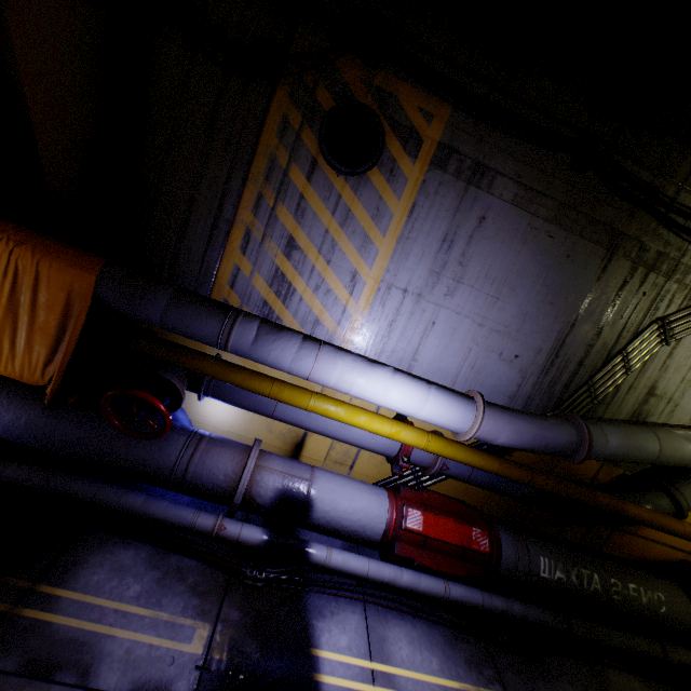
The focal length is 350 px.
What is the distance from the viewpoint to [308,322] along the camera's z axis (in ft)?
16.0

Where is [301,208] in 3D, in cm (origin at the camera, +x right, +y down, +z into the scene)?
(-57, -178, 451)

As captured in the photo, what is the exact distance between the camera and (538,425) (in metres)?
4.18

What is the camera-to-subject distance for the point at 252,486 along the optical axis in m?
4.03

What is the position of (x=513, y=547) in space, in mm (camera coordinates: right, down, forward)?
(2257, 2721, 4645)

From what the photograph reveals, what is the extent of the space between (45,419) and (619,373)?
24.8ft

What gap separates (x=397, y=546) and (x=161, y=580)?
8.52 ft

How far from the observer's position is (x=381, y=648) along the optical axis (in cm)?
343

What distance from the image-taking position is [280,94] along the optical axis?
4184mm

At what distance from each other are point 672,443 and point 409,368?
3364 millimetres

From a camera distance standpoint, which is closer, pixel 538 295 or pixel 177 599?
pixel 177 599

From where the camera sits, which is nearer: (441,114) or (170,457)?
(170,457)

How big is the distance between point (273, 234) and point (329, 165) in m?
1.12

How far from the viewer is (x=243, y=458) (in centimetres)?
414

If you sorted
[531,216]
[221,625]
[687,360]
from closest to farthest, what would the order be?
[221,625] < [531,216] < [687,360]

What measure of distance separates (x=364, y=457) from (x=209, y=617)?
287cm

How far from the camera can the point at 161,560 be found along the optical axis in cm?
339

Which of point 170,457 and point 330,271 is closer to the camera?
point 170,457

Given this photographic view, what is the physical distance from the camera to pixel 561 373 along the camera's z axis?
5.30 meters

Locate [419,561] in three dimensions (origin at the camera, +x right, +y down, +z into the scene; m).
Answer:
(0.91, 2.66, 4.24)

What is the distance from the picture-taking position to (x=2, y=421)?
3633 millimetres

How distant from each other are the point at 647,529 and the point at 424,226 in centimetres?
667

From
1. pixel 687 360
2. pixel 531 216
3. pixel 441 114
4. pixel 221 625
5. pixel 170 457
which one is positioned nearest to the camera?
pixel 221 625
